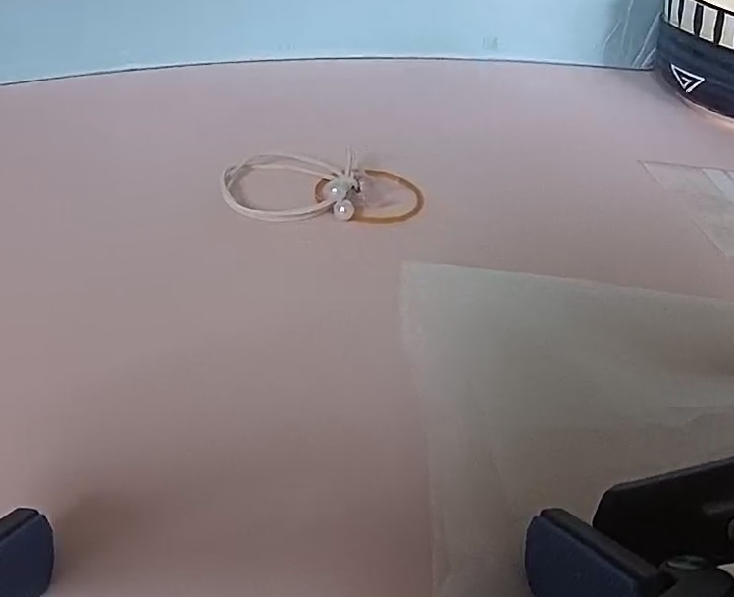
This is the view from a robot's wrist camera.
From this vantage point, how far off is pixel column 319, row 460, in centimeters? About 17.5 cm.
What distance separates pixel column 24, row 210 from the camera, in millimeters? About 272 mm.
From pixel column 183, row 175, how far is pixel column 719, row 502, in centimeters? About 25.0 cm.
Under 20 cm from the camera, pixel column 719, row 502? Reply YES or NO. YES.
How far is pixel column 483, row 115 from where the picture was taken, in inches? About 15.1 in.
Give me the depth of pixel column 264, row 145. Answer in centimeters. About 32.9 cm.
